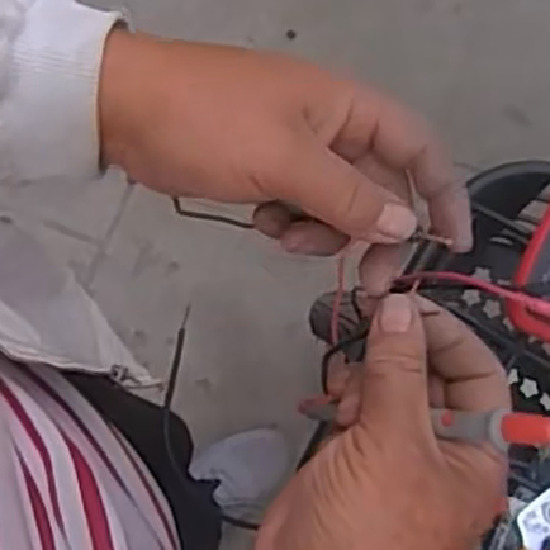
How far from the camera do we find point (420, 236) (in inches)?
13.21

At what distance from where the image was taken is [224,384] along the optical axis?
1326 mm

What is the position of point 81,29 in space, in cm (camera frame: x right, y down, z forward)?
(-6.9, -8.8, 32.7)

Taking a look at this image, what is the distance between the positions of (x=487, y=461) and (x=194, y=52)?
0.601ft

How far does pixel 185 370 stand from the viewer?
4.314 ft

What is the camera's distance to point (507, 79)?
1335 millimetres

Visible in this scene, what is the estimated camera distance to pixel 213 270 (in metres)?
1.346

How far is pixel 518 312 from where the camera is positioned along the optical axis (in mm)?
506

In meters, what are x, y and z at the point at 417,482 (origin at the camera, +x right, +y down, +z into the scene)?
(0.048, 0.069, 0.308)

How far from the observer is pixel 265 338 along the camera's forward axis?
4.388ft

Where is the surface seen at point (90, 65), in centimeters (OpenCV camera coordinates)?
(-6.4, -7.4, 32.1)

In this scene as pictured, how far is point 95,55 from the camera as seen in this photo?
0.322 metres

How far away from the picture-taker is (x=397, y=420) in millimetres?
322

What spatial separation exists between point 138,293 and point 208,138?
1044 mm
